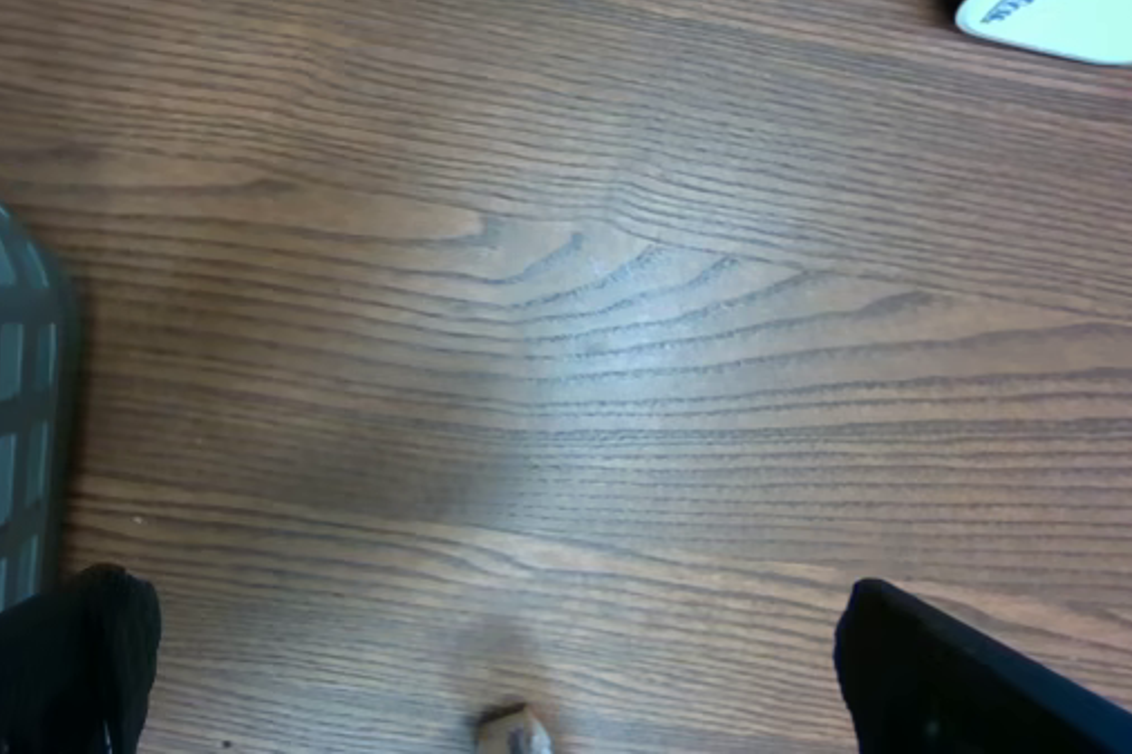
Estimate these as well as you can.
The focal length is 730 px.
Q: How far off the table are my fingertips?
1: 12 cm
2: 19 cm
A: 2
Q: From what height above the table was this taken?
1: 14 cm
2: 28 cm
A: 2
